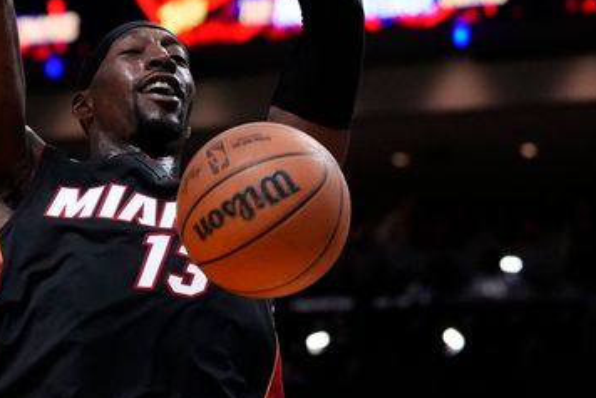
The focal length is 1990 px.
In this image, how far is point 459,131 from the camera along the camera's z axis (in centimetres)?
1795

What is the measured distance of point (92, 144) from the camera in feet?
14.8

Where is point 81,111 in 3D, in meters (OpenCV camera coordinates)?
(-0.50, -0.20, 4.60)

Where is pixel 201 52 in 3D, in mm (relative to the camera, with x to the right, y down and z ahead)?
(-795, -1211, 16462)

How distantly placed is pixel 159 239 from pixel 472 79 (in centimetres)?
1294

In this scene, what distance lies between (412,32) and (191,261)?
11.9 metres

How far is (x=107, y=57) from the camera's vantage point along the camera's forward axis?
4492 mm

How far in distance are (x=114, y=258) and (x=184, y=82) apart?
55cm

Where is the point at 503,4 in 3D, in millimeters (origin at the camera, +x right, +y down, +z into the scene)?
(1561, -1487, 15269)

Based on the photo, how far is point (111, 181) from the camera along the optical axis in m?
4.27

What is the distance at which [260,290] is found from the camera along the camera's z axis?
385 centimetres

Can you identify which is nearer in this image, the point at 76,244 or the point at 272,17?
the point at 76,244

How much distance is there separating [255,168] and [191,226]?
17 cm

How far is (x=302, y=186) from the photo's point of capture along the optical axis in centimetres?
383

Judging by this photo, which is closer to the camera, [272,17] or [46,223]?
[46,223]

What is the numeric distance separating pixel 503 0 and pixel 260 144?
38.0ft

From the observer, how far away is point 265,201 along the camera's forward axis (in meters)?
3.78

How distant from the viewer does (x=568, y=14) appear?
604 inches

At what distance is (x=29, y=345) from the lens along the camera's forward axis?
4.02m

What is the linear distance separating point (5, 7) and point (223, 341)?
2.74ft
